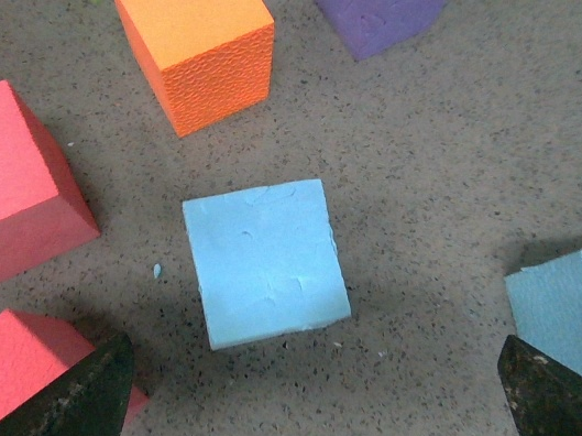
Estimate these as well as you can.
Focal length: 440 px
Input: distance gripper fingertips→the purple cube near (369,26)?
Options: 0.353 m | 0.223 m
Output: 0.223 m
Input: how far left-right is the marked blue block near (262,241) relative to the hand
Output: left: 0.014 m
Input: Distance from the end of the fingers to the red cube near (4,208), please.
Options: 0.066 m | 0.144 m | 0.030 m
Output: 0.144 m
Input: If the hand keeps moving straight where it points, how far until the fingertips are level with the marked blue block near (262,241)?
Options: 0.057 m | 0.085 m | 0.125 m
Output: 0.085 m
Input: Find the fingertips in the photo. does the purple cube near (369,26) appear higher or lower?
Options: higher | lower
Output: higher
